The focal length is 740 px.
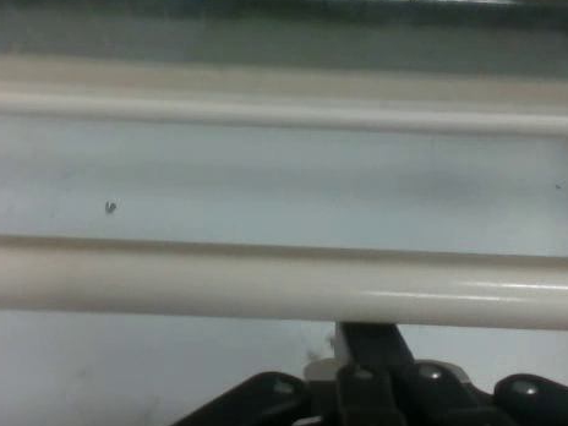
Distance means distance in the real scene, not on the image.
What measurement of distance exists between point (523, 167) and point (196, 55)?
17.0 centimetres

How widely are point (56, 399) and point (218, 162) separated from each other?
0.429ft

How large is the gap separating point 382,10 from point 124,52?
0.136m

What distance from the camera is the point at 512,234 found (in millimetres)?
347

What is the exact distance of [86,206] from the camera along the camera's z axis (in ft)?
1.088

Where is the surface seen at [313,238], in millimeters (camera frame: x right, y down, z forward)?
(14, 11, 335)

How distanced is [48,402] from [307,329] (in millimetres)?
109

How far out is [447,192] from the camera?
1.167ft

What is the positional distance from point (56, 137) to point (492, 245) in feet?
0.687

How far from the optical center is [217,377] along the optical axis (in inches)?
11.82

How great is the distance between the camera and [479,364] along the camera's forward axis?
31.5cm

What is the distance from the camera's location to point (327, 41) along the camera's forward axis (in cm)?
38.4

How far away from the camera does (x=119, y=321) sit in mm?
310

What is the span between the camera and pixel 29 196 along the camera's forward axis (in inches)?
13.05

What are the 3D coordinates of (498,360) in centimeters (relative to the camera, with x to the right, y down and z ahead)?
(8.9, 6.1, 31.5)

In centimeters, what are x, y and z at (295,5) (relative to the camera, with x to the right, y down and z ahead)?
(0.6, -10.9, 39.1)

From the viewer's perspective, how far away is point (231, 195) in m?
0.343

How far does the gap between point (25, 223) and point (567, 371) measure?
23.8 cm
